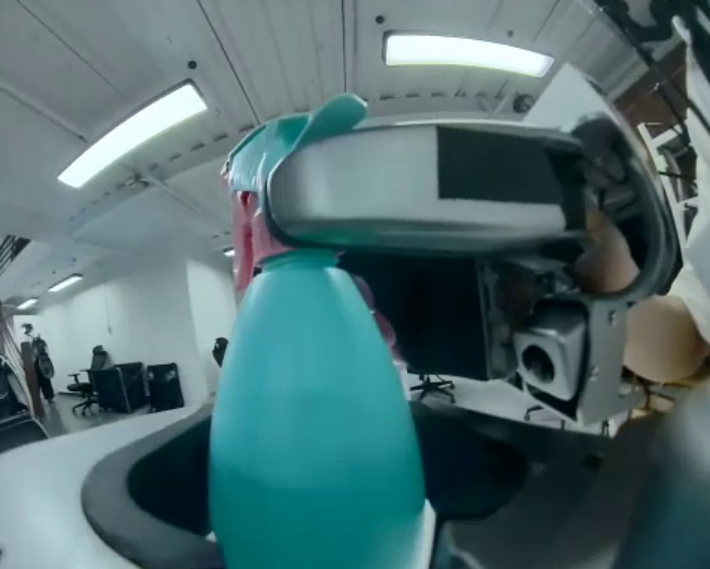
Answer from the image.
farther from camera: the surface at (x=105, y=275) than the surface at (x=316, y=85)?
Yes
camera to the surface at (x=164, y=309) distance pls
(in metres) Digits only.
2.71
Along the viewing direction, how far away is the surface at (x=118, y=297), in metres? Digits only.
2.63
